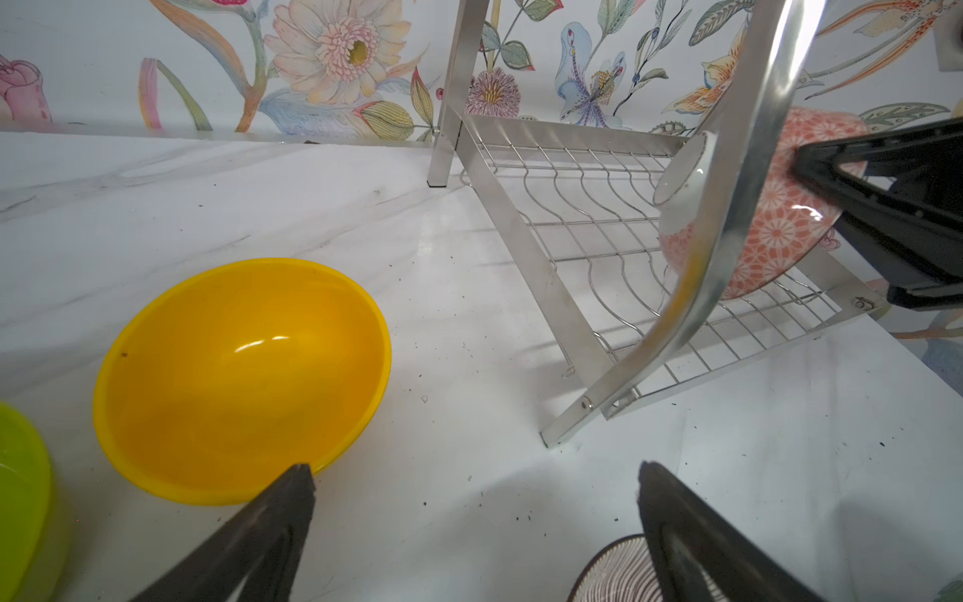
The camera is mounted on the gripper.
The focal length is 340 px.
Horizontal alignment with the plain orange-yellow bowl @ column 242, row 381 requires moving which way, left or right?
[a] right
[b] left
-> b
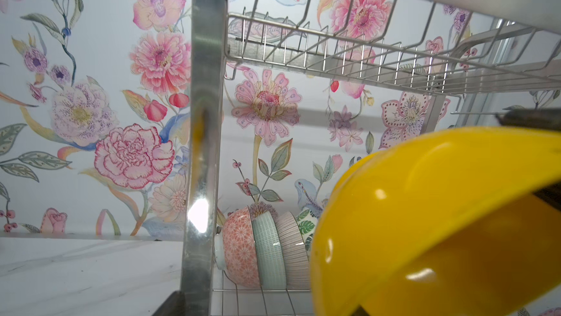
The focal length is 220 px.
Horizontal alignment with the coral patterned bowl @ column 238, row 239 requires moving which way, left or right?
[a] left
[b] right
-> a
